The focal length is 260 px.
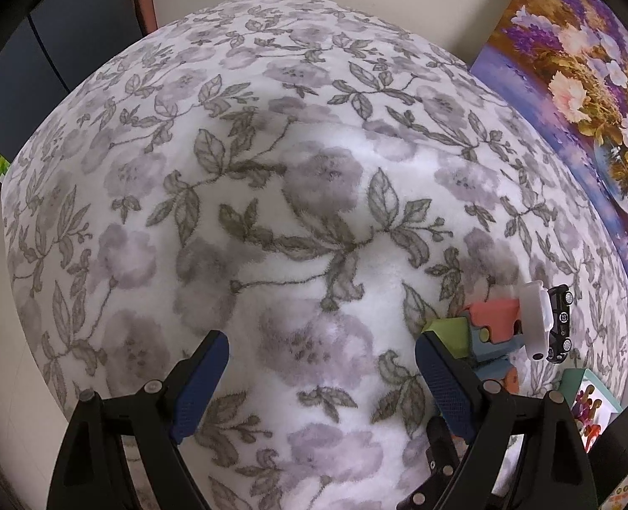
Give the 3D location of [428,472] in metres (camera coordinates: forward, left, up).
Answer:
(0.129, -0.086, -0.165)

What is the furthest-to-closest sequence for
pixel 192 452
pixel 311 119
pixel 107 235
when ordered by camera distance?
pixel 311 119, pixel 107 235, pixel 192 452

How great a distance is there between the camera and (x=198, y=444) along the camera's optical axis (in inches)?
4.99

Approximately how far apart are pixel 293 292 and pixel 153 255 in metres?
0.106

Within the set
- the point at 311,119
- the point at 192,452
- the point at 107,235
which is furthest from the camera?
the point at 311,119

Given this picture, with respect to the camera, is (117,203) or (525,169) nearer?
(117,203)

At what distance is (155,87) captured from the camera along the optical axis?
21.8 centimetres

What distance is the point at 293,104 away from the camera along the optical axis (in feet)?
0.698

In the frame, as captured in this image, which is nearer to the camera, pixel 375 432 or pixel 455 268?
pixel 375 432

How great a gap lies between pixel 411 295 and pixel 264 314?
100 mm

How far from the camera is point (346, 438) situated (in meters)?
0.137

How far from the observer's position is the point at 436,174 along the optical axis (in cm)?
20.0

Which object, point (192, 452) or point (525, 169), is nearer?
point (192, 452)

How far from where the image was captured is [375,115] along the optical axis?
21.8 centimetres

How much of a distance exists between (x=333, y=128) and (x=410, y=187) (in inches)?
3.19

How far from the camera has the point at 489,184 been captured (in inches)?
7.90

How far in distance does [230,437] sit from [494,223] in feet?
0.900

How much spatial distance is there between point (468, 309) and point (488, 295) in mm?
39

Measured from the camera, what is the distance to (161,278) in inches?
6.22

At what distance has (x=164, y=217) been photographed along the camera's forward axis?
17.1cm

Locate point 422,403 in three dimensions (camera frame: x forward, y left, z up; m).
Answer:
(0.147, -0.076, -0.103)

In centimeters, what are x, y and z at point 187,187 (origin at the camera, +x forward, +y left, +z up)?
(17.9, 9.8, 5.3)

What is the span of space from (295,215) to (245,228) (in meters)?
0.036
